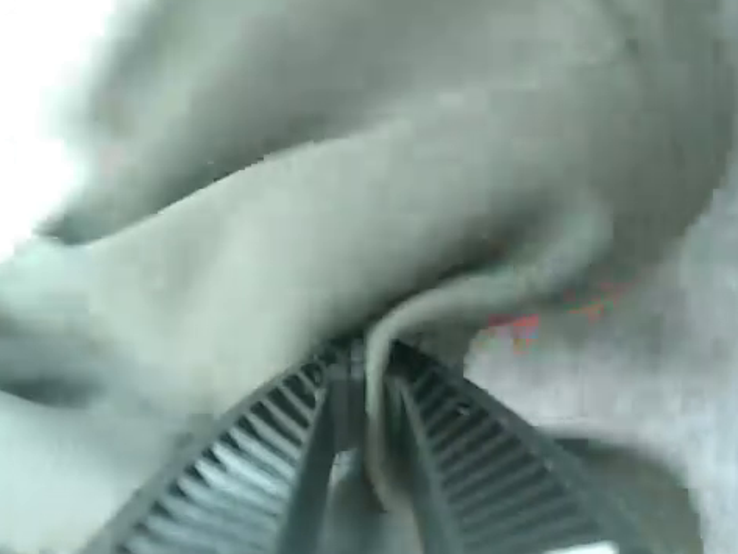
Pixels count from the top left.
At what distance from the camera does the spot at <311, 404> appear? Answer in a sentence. Measured from the camera, the spot at <311, 404> is 4.4 inches away.
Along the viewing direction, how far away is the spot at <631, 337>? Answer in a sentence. The depth at the spot at <631, 337> is 7.5 inches.
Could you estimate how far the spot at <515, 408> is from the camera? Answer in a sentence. The spot at <515, 408> has a depth from the camera of 8.0 inches.
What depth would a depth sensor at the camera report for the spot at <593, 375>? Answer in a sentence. The spot at <593, 375> lies at roughly 7.7 inches from the camera.
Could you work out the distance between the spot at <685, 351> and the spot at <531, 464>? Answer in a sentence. The distance separating the spot at <685, 351> and the spot at <531, 464> is roughly 4.4 inches.
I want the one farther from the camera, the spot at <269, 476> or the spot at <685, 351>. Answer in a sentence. Given the spot at <269, 476> and the spot at <685, 351>, the farther one from the lens is the spot at <685, 351>.
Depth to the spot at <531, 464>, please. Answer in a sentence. Looking through the camera, the spot at <531, 464> is about 3.7 inches away.
